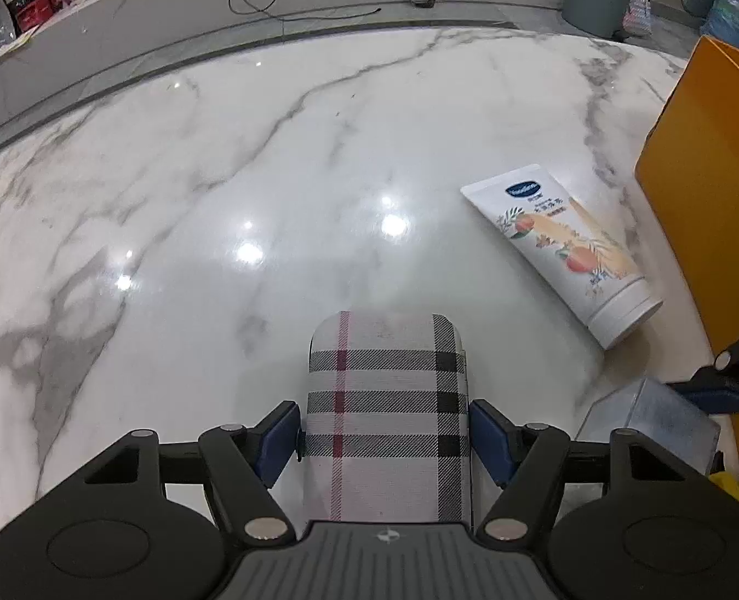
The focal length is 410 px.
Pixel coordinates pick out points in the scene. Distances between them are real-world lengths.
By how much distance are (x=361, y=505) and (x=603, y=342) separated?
12.1 cm

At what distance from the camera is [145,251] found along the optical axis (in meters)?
0.207

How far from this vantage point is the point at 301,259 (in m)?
0.199

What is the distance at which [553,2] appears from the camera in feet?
3.933

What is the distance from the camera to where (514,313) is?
0.594 feet

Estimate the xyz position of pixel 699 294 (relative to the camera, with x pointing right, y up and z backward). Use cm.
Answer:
(18.3, 0.5, -17.4)

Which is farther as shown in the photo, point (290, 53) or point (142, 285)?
point (290, 53)

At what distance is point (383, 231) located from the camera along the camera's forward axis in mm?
205

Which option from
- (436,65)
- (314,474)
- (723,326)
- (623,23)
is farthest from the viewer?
(623,23)

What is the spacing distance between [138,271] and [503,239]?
0.196 metres

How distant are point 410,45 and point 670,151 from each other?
22.7 centimetres

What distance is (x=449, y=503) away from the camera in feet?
0.392

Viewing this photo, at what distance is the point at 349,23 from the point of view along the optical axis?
1.114 metres

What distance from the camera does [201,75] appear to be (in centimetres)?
29.4

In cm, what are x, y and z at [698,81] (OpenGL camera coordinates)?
(17.3, 12.0, -14.1)

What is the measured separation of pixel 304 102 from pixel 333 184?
8.8 centimetres

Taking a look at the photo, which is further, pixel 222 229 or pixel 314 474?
pixel 222 229

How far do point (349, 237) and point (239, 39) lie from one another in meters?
1.303

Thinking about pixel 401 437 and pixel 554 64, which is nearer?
pixel 401 437

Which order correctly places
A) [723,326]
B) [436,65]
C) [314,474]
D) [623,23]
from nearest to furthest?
[314,474], [723,326], [436,65], [623,23]

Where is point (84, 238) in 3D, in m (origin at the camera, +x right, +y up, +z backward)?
(-0.185, 0.041, -0.215)

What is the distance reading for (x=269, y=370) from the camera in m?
0.173
